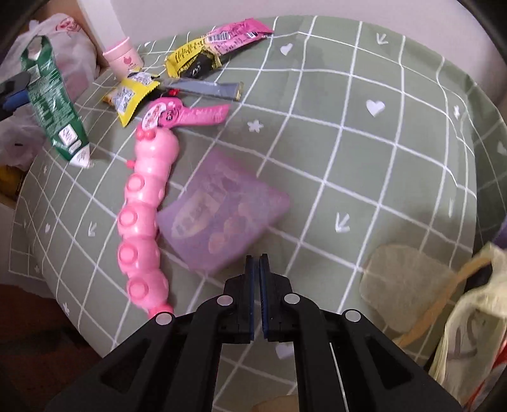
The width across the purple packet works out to 8.1 cm.
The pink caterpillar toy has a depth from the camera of 12.8 cm.
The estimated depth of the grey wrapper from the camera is 17.2 cm.
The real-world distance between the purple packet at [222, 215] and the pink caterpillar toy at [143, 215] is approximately 6.0 cm.
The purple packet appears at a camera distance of 13.4 cm.
